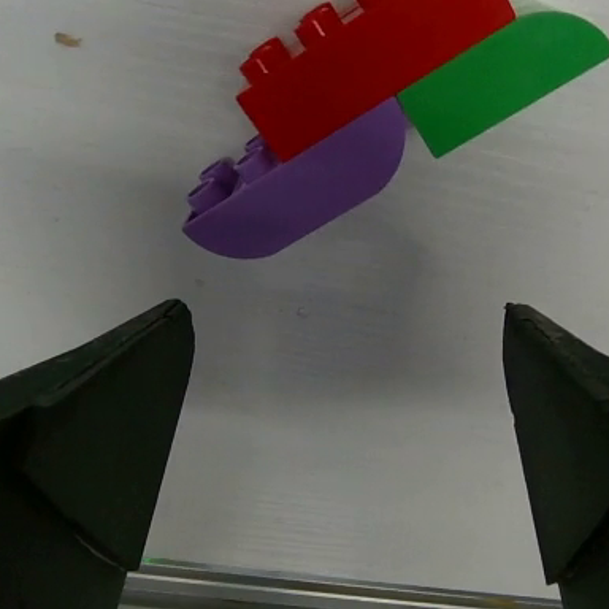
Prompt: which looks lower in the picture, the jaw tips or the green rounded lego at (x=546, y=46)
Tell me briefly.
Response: In the picture, the jaw tips appear lower than the green rounded lego at (x=546, y=46).

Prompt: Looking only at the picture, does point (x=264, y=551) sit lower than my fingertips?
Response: Yes.

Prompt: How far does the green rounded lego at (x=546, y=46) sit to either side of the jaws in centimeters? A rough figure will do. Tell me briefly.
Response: Roughly 5 cm right for the green rounded lego.

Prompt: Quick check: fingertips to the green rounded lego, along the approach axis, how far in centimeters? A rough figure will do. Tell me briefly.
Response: Roughly 4 cm ahead of the tips.

